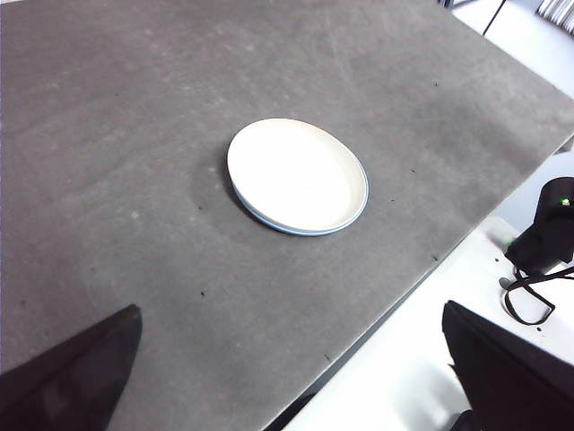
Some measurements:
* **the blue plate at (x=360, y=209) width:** 20 centimetres
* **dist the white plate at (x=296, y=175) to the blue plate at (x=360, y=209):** 11 centimetres
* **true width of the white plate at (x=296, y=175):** 20 centimetres
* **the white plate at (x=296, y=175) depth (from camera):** 59 centimetres
